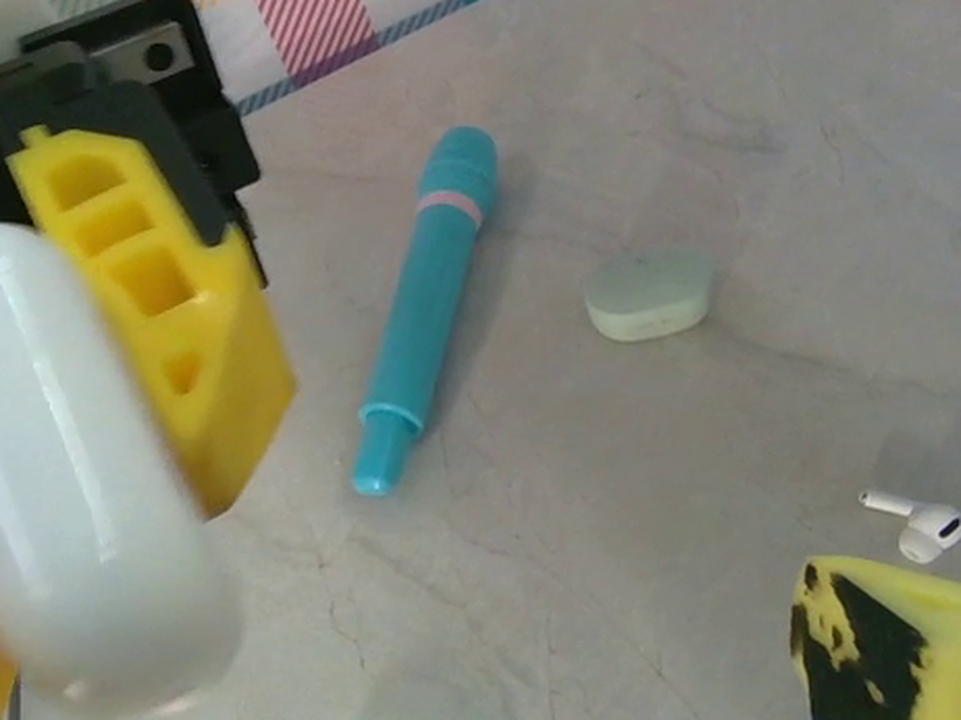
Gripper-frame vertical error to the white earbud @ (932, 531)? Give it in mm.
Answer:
126 mm down
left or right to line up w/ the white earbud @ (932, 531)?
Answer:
right
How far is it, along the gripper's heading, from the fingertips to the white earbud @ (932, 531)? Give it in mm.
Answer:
~151 mm
